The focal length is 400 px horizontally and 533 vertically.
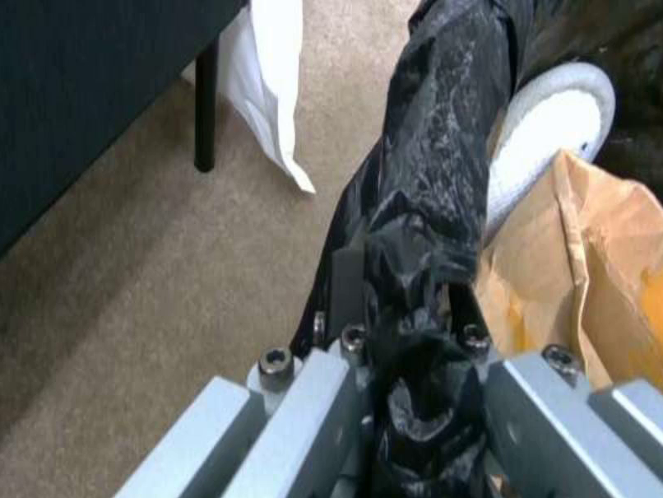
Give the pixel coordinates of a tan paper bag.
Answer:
(632, 276)

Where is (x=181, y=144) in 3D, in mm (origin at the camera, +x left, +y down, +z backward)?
(202, -106, -550)

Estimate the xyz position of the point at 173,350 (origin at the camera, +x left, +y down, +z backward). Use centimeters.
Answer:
(17.2, 8.3, -45.0)

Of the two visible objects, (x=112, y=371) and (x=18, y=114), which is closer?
(x=18, y=114)

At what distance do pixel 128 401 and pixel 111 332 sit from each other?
0.060 metres

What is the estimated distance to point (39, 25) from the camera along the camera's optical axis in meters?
0.213

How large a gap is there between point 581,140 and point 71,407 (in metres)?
0.456

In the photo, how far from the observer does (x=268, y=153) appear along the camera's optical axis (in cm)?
55.5

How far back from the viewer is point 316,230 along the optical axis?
558 millimetres

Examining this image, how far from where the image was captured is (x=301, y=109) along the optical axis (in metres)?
0.636

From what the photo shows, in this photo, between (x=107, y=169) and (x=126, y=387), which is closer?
(x=126, y=387)

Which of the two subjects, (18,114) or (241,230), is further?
(241,230)

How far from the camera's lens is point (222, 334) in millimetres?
471

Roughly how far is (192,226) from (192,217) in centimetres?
1.0

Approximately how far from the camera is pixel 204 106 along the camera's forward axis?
1.569ft

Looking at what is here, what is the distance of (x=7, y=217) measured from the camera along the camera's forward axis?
251 mm

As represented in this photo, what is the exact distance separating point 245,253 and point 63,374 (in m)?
0.210

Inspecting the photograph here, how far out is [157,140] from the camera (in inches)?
21.33
